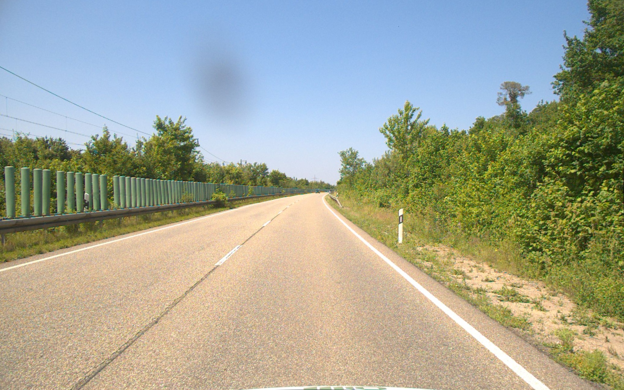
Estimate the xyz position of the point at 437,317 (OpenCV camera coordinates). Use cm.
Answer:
(150, 149, 652)

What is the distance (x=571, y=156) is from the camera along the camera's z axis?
37.5ft

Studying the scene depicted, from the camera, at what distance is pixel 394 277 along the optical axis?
9.56 metres

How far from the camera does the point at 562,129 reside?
11664 mm

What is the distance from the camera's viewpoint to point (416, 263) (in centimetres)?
1196

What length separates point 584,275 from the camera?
8113 mm

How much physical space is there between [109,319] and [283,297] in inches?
95.2

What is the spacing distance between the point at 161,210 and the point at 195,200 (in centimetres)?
922

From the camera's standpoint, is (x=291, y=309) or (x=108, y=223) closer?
(x=291, y=309)

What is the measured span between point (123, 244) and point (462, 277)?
904 centimetres

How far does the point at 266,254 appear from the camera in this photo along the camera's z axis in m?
12.4

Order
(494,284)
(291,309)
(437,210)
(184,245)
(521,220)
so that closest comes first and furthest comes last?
(291,309), (494,284), (521,220), (184,245), (437,210)

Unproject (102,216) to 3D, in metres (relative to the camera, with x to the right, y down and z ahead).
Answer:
(-7.24, 0.80, 17.69)

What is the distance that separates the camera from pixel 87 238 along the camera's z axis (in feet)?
48.4

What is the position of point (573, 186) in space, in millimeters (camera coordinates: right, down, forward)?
(5762, -122, 11793)

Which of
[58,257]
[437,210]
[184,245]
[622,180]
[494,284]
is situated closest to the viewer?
[494,284]

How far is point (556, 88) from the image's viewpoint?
3984 centimetres

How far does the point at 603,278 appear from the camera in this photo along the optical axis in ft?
27.6

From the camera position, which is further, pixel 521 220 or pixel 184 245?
pixel 184 245

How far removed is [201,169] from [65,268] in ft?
134

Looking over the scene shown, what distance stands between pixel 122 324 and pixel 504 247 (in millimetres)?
9271

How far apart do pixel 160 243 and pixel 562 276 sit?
10017 mm

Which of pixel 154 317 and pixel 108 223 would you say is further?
pixel 108 223
